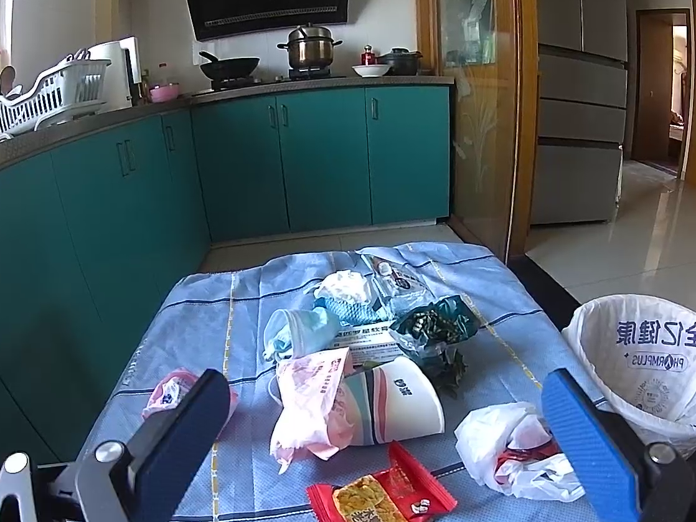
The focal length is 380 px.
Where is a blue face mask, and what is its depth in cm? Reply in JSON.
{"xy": [294, 332], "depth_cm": 35.1}
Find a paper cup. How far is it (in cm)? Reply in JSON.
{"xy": [391, 403], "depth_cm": 29.9}
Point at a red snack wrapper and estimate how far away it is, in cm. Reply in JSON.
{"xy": [363, 518], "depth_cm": 22.3}
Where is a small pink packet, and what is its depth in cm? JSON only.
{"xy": [311, 423], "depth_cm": 22.9}
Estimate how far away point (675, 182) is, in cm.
312.0
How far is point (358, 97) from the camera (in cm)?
167.3
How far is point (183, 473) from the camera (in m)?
0.075
